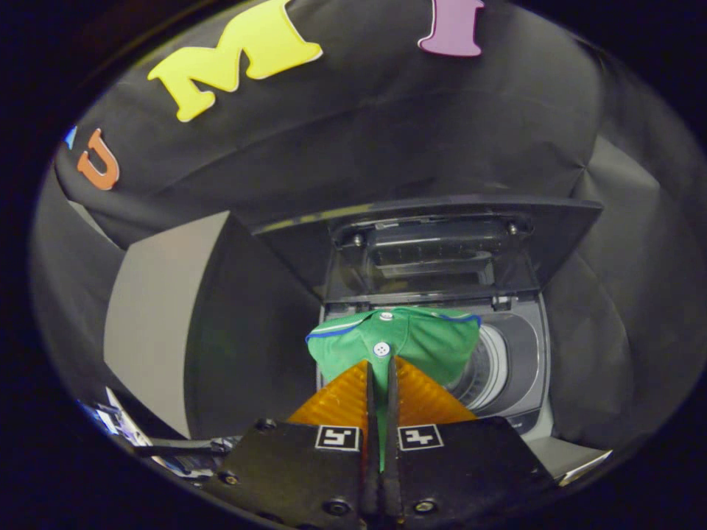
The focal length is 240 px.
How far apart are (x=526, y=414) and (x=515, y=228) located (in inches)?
12.48

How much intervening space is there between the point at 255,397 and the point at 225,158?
0.62 m

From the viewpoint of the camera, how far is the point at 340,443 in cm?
5.5

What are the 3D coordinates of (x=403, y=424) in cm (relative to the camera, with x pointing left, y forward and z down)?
(-1.7, 7.2, 7.3)

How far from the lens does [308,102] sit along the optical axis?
386mm

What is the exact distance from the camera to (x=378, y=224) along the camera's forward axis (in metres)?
0.21

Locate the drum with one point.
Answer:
[487, 372]

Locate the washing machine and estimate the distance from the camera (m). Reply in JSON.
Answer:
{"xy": [529, 368], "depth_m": 0.241}

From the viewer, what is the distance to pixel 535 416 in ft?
0.66

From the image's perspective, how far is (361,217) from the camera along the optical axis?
0.20 m

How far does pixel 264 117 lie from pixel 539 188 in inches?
28.64

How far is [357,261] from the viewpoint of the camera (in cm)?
26.4

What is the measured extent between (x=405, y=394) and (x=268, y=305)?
273 mm

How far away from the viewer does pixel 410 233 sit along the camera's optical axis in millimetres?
208

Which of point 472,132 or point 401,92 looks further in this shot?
point 472,132

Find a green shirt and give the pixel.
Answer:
(415, 339)

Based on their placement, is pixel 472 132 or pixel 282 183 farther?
pixel 282 183

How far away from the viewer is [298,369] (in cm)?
35.3

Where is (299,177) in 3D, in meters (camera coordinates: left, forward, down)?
(0.160, 0.620, -0.281)

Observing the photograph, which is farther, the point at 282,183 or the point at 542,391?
the point at 282,183
